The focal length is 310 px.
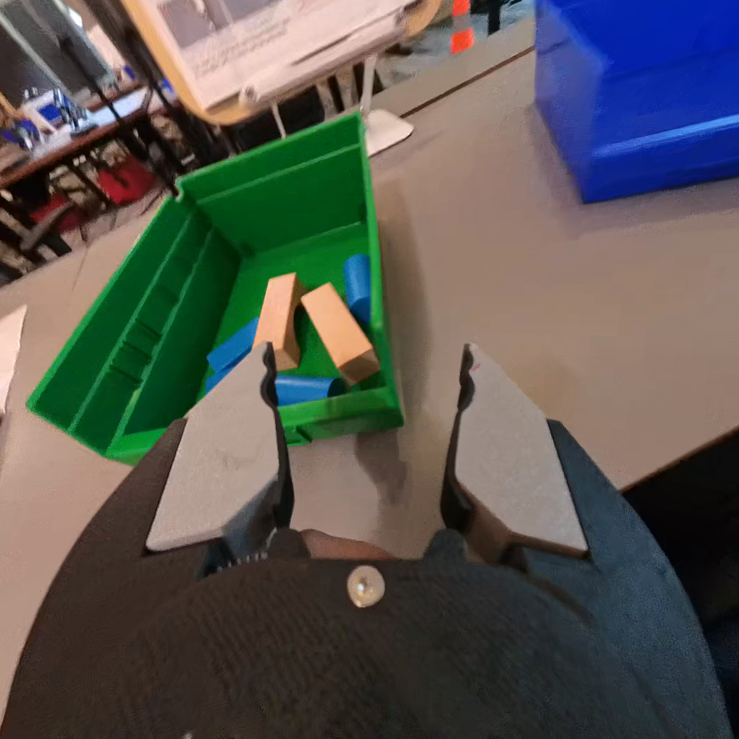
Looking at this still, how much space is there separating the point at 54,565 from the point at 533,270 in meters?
0.443

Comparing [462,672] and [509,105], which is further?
[509,105]

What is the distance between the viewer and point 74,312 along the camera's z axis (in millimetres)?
466

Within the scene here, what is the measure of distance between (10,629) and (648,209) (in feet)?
1.904

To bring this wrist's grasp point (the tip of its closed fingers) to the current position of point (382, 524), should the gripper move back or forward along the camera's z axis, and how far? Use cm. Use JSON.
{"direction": "forward", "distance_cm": 3.3}

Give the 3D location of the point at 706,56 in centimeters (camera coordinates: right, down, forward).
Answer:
(38.9, -36.1, 35.7)

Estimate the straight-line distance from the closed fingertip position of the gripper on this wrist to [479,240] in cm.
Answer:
21.5

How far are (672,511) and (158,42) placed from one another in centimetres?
66.1

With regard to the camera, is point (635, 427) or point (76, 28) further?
point (76, 28)

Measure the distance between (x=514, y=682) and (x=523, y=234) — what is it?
1.063 ft

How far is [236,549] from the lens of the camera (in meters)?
0.064

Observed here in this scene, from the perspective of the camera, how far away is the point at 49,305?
505 millimetres

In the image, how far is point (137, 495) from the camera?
0.067 m

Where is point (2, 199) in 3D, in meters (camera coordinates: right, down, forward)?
(-2.300, -1.067, 1.943)

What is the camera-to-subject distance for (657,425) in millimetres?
174

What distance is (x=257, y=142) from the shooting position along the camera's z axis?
1.687m

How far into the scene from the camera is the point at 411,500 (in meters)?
0.189

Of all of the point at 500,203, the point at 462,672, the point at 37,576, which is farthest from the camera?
the point at 500,203

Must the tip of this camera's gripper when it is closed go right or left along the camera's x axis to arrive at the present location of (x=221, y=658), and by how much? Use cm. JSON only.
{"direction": "left", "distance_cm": 2.0}

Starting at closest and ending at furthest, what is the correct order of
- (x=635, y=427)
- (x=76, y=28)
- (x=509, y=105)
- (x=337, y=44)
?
1. (x=635, y=427)
2. (x=337, y=44)
3. (x=509, y=105)
4. (x=76, y=28)

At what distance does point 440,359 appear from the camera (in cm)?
24.0

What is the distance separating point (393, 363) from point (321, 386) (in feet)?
0.206

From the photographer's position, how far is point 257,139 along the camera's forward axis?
167.1 centimetres

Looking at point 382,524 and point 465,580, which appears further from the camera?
point 382,524

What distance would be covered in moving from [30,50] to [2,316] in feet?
4.879

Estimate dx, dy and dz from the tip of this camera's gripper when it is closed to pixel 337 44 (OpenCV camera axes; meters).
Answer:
(-0.037, -0.367, 0.211)

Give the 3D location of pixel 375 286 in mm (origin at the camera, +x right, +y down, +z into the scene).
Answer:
(3, -44, 165)
